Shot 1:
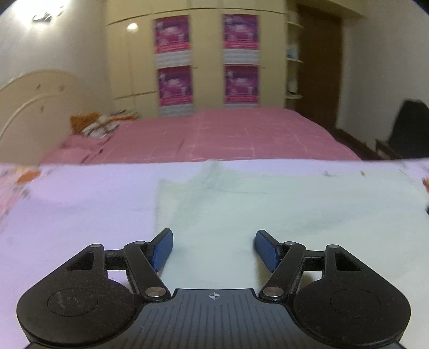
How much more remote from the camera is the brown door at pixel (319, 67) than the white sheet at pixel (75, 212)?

roughly 6.5 feet

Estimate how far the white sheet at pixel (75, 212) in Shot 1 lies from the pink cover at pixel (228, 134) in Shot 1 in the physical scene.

roughly 3.5 feet

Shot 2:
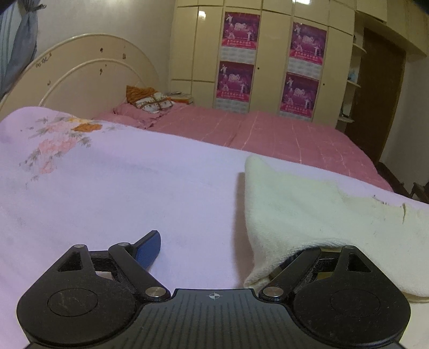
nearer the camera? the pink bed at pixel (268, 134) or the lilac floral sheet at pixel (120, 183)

the lilac floral sheet

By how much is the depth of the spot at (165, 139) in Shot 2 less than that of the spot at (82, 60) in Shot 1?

3.1 feet

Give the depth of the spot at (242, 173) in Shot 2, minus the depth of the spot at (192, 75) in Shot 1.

-5.6 feet

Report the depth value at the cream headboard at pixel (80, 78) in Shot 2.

roughly 2.8 feet

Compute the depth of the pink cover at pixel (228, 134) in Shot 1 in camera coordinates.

roughly 3.9 feet

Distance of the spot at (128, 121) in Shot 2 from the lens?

roughly 3.8 feet

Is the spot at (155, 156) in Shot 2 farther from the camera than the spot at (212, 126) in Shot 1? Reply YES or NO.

NO

